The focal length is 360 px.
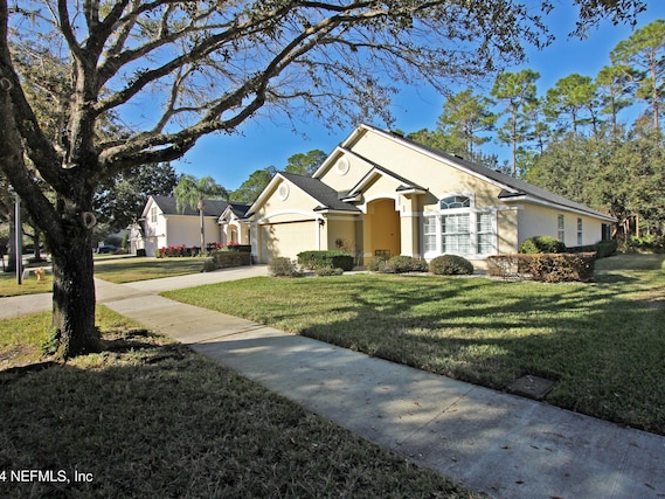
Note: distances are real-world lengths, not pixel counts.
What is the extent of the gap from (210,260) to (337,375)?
16.7 m

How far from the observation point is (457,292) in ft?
32.4

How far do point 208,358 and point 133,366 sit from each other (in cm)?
93

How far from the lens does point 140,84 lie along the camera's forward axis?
560cm

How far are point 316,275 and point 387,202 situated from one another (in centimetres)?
647

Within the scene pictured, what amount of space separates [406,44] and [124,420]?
7280 millimetres

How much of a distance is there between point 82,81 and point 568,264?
1263 cm

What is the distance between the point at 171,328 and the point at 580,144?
39.1 meters

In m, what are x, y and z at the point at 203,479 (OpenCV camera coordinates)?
(-0.89, 1.61, 2.54)

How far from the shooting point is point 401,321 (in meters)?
6.79

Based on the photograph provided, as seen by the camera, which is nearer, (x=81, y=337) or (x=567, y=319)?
(x=81, y=337)

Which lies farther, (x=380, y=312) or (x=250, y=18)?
(x=380, y=312)

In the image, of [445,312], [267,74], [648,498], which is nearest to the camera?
[648,498]

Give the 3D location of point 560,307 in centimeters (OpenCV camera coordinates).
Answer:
(486, 125, 767)

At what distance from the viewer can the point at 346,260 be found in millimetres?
16133

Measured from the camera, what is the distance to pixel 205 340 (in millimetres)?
6157

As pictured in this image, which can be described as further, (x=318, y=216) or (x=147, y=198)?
(x=147, y=198)

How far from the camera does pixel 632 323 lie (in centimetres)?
630

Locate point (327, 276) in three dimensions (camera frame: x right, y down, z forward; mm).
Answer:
(-180, 1080, 14504)

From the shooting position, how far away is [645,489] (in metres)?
2.34

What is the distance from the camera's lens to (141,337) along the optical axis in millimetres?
6323

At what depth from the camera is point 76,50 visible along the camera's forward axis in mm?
5220

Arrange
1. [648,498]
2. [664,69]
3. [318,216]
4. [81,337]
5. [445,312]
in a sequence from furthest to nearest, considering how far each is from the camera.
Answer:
[664,69]
[318,216]
[445,312]
[81,337]
[648,498]
